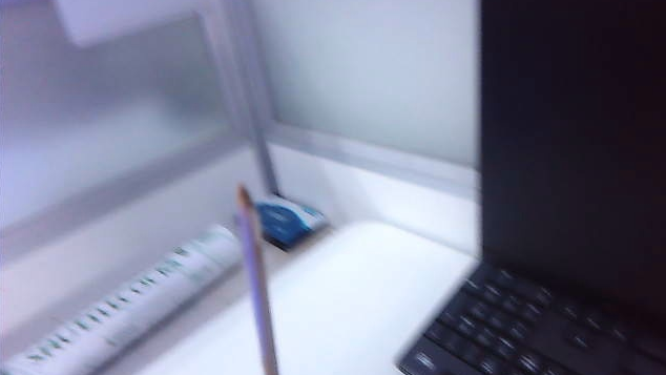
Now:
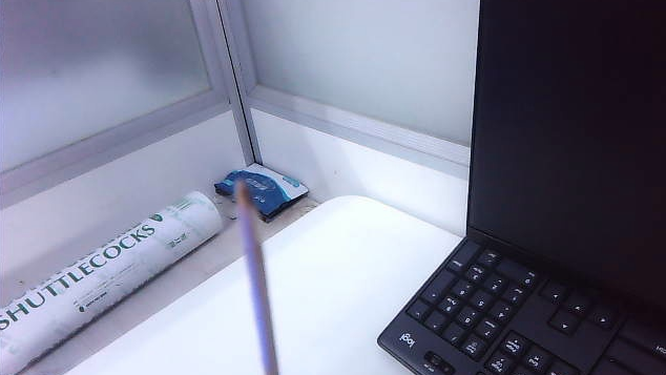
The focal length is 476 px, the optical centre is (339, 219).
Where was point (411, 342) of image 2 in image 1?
[428, 364]
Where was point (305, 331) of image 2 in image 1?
[324, 356]
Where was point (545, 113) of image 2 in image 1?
[544, 133]
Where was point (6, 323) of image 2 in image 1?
[38, 358]
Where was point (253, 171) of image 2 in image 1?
[272, 203]
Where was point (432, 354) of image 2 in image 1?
[449, 374]
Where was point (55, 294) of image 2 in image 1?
[84, 329]
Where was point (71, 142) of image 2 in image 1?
[100, 183]
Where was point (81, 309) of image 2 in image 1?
[109, 342]
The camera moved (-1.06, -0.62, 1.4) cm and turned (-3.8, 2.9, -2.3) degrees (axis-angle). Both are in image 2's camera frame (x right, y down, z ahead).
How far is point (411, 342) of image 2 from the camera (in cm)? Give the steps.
In image 1: (428, 364)
Lens distortion: small
Without the rotation = (428, 364) rotated by (3.8, -2.9, 2.3) degrees = (397, 332)
Shift in x = 397 - 411 = -14 px
Pixels from centre = 397 - 339 = 58 px
Depth = (focal length · move right - pixels from centre · move ahead) / shift = (476 · (-1.06) - 58 · 1.4) / (-14) = (-504.56 - 81.2) / (-14) = -585.76 / (-14) = 41.8 cm
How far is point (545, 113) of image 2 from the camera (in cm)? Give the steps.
In image 1: (544, 133)
Lens distortion: small
Without the rotation = (544, 133) rotated by (3.8, -2.9, 2.3) degrees = (522, 110)
Shift in x = 522 - 545 = -23 px
Pixels from centre = 522 - 339 = 183 px
Depth = (focal length · move right - pixels from centre · move ahead) / shift = (476 · (-1.06) - 183 · 1.4) / (-23) = (-504.56 - 256.2) / (-23) = -760.76 / (-23) = 33.1 cm
